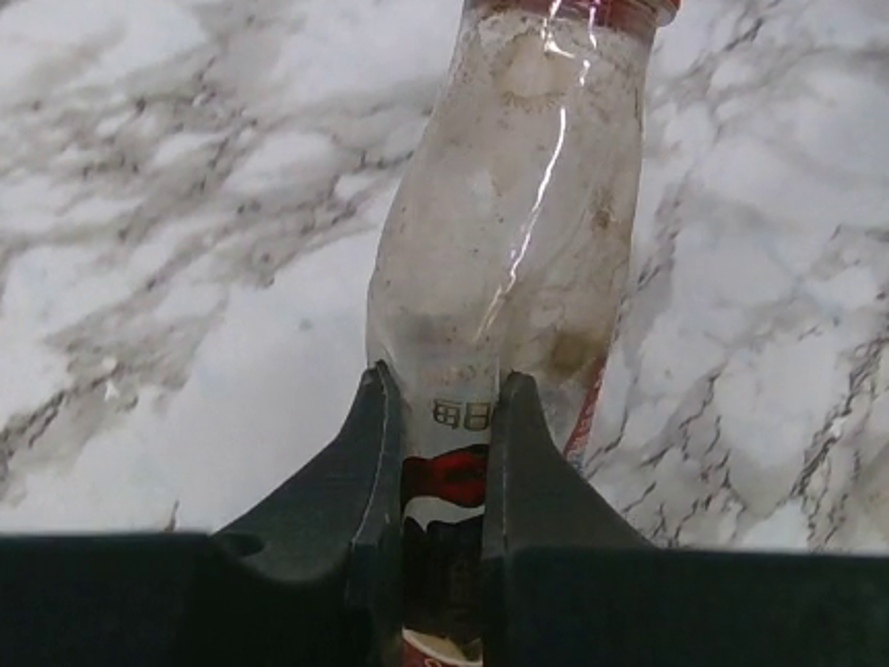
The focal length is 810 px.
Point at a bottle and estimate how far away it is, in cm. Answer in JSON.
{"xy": [504, 242], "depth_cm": 12.7}
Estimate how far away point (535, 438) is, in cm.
11.2
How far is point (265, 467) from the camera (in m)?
0.264
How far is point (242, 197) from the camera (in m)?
0.299
